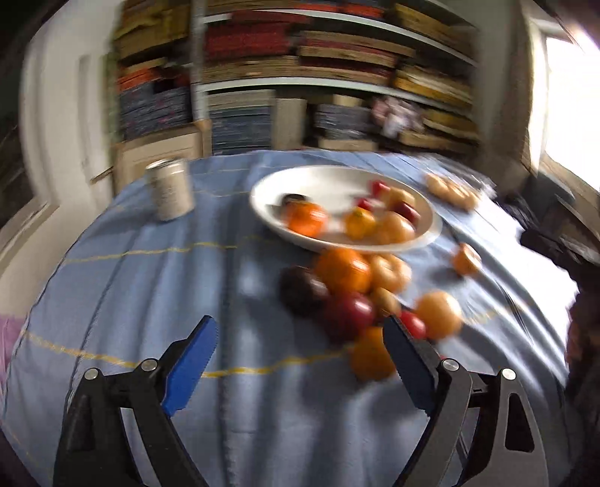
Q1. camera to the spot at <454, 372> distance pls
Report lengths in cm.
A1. 6.0cm

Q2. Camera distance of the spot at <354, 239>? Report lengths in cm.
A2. 26.4cm

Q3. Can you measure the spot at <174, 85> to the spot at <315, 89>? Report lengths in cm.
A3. 93.0cm

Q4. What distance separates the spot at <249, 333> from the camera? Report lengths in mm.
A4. 173mm

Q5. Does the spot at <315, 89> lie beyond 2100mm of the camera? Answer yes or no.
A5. No

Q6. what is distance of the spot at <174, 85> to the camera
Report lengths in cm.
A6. 102.8cm

